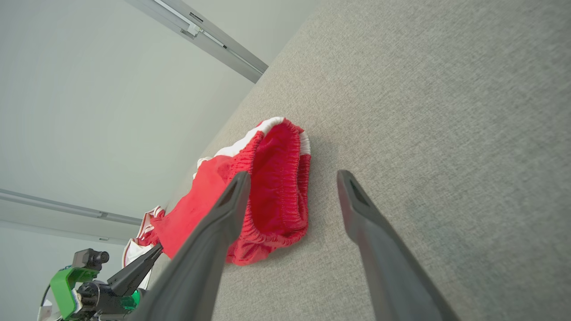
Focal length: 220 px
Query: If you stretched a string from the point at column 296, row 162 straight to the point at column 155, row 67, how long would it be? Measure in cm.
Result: About 64.4 centimeters.
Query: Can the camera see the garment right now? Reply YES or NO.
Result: YES.
